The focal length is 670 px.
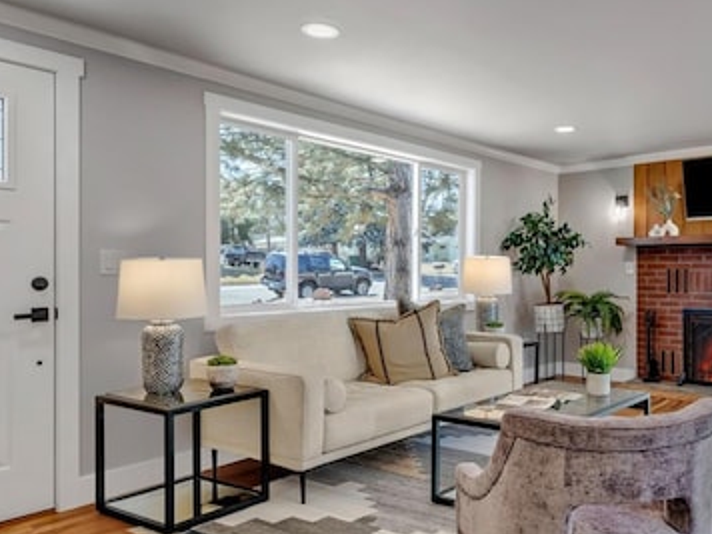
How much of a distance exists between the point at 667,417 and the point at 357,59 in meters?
2.62

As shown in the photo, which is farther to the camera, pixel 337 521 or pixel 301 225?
pixel 301 225

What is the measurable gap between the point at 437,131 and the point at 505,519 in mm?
3964

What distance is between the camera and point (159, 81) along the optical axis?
12.3 ft

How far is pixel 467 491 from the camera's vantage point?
204 cm

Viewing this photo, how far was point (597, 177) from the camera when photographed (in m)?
6.50

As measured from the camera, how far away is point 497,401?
3.46 m

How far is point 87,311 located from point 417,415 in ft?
5.79

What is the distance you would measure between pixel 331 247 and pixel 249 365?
1509 millimetres

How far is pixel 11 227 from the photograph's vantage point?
3273mm

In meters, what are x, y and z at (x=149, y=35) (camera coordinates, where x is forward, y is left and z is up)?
(3.47, 0.99, 1.13)

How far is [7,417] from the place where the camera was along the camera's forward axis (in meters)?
3.26

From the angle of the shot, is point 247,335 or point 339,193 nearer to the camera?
point 247,335

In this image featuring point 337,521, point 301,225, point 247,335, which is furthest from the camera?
point 301,225

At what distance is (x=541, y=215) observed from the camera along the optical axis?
20.8 ft

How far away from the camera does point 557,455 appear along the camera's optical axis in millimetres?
1639

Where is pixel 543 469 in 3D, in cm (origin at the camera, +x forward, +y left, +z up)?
(167, -49, -52)

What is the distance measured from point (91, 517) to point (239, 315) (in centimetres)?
134

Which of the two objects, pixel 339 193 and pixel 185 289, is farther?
pixel 339 193

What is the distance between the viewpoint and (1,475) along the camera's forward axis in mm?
3240

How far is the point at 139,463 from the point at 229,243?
1326 mm

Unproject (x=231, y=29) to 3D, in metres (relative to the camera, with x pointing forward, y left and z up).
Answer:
(3.30, 0.57, 1.13)

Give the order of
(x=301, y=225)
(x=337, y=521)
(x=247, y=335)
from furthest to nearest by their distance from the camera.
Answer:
(x=301, y=225) → (x=247, y=335) → (x=337, y=521)
